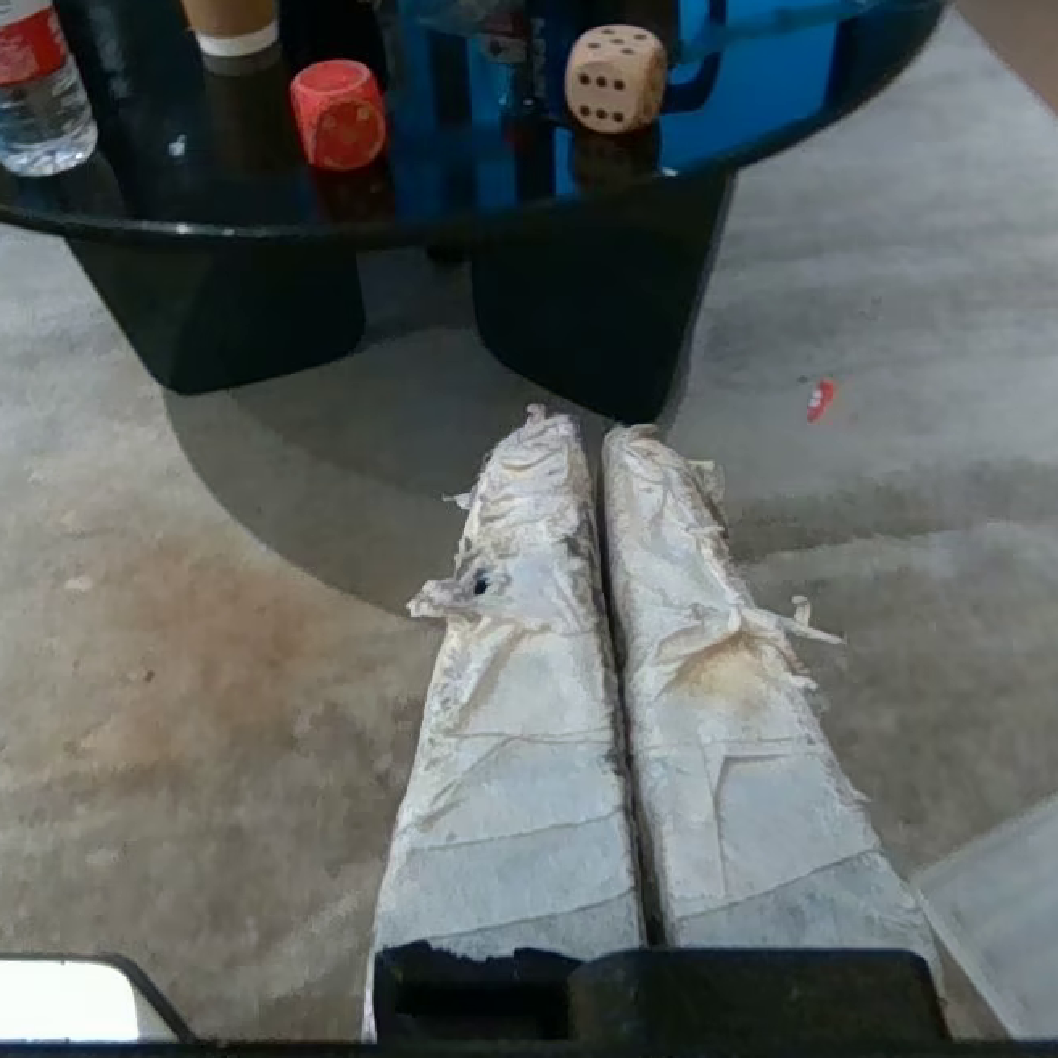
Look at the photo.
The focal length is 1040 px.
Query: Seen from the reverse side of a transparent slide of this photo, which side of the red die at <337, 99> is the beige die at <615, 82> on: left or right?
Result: left
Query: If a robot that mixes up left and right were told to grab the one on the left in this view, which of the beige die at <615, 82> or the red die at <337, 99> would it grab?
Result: the beige die
